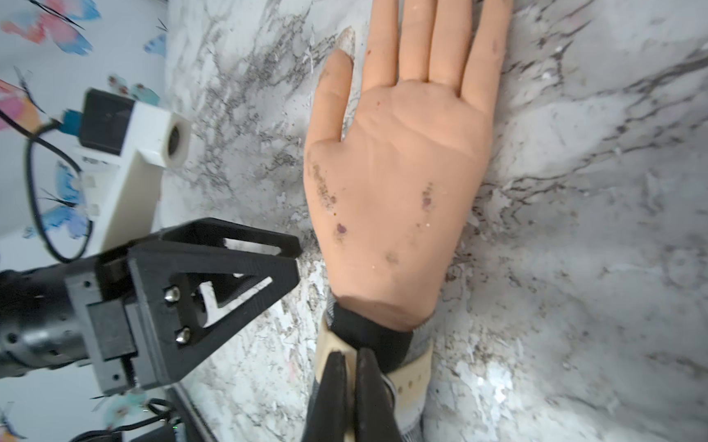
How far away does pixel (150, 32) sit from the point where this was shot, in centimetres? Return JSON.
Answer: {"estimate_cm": 59.3}
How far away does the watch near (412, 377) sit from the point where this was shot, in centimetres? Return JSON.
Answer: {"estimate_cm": 10.8}
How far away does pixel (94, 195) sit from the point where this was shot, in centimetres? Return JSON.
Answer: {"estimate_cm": 15.4}
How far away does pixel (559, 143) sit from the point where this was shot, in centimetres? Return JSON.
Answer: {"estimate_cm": 10.9}
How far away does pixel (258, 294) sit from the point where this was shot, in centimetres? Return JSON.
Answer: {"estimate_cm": 14.9}
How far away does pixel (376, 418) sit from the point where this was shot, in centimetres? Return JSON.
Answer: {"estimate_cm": 6.8}
